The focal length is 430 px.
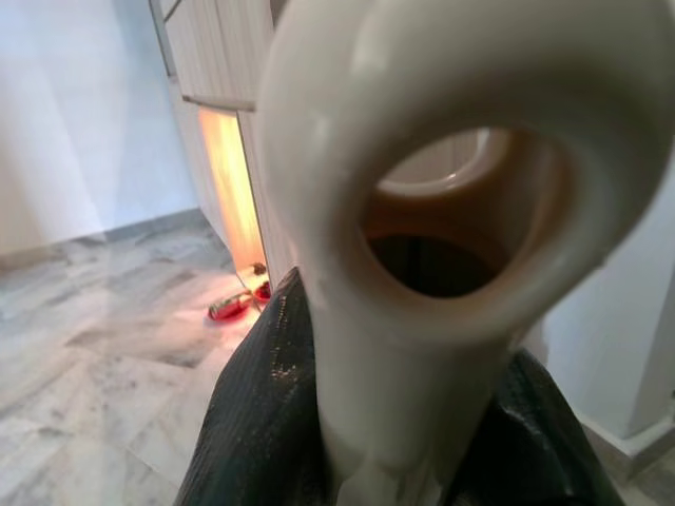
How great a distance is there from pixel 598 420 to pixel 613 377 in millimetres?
110

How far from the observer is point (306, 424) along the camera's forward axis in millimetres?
55

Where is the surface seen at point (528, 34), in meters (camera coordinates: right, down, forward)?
(0.022, -0.025, 0.049)

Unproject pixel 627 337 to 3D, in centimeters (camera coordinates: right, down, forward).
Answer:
(52.4, 15.5, 77.3)

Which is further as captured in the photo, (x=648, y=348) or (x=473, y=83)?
(x=648, y=348)

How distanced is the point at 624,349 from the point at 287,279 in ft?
2.956

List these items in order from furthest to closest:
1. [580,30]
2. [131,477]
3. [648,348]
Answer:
[131,477] → [648,348] → [580,30]

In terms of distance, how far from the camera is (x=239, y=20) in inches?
32.89

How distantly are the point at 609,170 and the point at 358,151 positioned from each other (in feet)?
0.105

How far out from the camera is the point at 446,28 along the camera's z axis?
50mm

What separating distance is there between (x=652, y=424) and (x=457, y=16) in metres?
1.054

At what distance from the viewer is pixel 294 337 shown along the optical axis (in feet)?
0.201

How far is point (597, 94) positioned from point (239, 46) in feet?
3.109

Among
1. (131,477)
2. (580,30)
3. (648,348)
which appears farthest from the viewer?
(131,477)

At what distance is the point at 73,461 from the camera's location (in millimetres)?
1057

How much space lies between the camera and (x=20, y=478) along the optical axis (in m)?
1.030

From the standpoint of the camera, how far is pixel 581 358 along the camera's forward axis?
2.813 feet

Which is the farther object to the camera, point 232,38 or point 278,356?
point 232,38

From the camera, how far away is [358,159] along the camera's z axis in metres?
0.056

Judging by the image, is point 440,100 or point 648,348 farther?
point 648,348

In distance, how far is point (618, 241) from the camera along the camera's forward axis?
60 millimetres

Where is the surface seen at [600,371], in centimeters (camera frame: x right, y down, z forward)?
(51.0, 23.1, 82.9)

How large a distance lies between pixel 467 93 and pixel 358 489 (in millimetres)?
55
